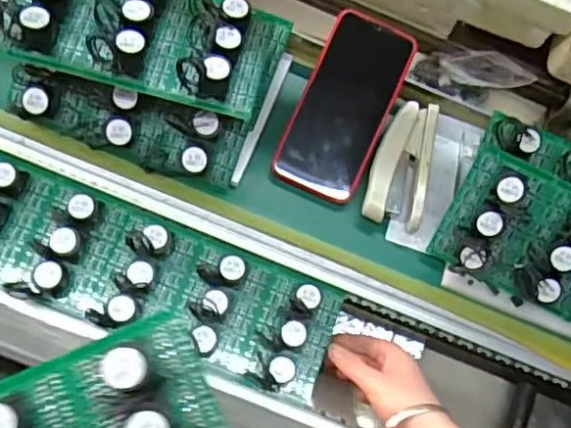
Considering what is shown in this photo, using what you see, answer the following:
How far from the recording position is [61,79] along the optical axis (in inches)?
20.90

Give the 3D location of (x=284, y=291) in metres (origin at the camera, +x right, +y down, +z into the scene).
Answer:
(-0.001, 0.068, 0.554)

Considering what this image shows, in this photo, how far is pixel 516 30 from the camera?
25.98 inches

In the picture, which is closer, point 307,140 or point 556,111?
point 307,140

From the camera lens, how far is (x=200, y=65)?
0.48 metres

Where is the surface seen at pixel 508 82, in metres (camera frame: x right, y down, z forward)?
(0.242, -0.141, 0.682)

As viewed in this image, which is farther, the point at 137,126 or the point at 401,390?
the point at 137,126

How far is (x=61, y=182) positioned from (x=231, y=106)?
0.17 metres

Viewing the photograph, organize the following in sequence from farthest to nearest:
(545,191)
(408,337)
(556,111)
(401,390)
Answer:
(556,111), (408,337), (545,191), (401,390)

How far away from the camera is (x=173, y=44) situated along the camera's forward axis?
1.697ft

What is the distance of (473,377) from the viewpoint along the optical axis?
0.65 m

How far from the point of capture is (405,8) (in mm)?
688

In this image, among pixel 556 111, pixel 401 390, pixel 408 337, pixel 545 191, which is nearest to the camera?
pixel 401 390

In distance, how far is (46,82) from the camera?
52.8cm

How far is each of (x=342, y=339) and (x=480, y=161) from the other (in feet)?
0.64

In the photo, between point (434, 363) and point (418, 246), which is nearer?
point (418, 246)

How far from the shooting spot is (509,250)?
53.8cm

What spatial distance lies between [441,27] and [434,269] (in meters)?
0.29

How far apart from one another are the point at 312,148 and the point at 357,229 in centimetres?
8.3

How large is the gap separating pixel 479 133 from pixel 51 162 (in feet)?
1.28

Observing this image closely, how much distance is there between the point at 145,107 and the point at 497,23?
37.4cm

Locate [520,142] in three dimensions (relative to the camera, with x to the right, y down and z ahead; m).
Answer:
(0.206, -0.062, 0.549)

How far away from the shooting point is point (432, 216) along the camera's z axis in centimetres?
58.2
